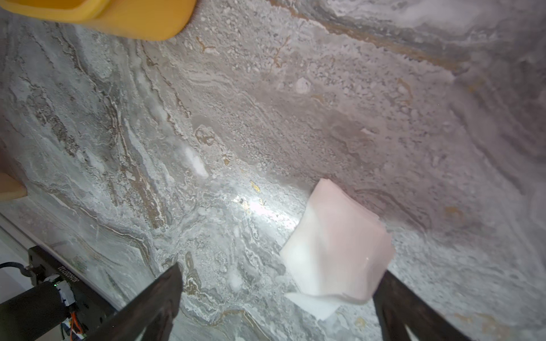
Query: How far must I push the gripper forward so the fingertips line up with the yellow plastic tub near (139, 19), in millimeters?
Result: 94 millimeters
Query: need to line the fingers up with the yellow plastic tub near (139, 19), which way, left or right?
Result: left
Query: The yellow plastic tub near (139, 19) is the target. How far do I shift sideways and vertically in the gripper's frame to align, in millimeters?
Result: 92 millimeters left, then 113 millimeters up
